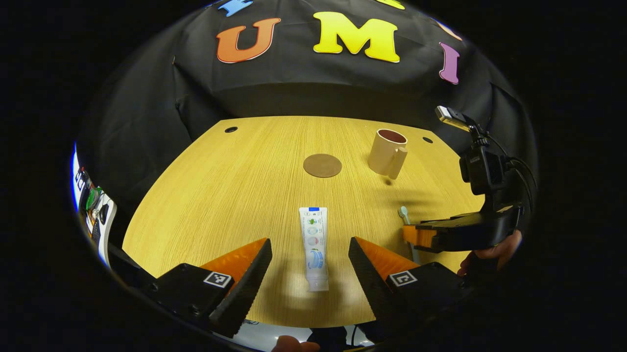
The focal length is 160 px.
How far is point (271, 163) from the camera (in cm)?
36.0
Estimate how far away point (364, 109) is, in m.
0.557
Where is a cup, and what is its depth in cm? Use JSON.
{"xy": [388, 152], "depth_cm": 29.7}
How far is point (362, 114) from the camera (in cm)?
57.5
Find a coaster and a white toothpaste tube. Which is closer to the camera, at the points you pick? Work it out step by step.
Coaster: at (321, 165), depth ≈ 35.8 cm
White toothpaste tube: at (312, 262), depth ≈ 17.8 cm
Comparison: 17.8 < 35.8
Closer to the camera: white toothpaste tube
